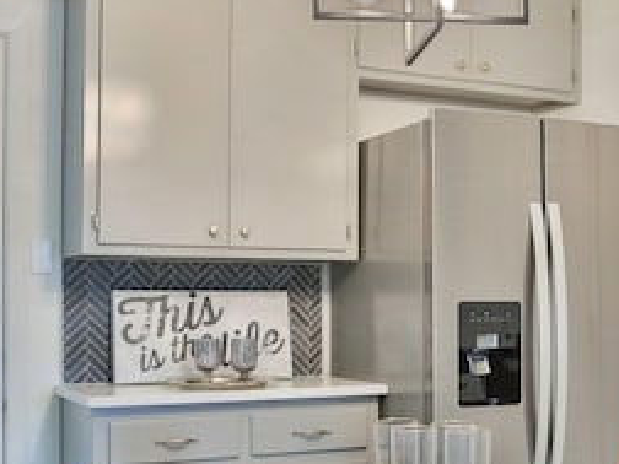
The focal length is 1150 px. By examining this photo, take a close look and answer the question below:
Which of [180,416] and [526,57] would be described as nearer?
[180,416]

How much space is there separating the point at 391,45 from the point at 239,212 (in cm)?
85

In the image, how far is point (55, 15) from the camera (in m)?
3.86

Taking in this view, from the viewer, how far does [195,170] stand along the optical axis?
12.2 feet

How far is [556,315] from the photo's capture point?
11.9 ft

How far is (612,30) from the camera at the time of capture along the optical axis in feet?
13.8

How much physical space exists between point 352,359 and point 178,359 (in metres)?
0.59

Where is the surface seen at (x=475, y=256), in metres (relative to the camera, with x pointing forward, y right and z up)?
(3.57, 0.52, -0.08)

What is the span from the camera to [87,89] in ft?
11.8

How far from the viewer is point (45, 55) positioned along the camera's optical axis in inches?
151

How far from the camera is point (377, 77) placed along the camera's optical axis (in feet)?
13.3

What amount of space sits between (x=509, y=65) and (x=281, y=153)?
101 centimetres

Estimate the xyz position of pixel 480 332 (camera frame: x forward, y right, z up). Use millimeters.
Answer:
(3580, 539, -318)

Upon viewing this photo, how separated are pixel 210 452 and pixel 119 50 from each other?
4.15 feet

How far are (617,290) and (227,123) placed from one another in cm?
141

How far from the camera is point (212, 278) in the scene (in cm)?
405

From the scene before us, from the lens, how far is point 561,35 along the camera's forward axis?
4322 mm

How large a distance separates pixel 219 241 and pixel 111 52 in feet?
2.22

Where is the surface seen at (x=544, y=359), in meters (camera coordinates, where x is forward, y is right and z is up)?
(3.61, 0.75, -0.41)
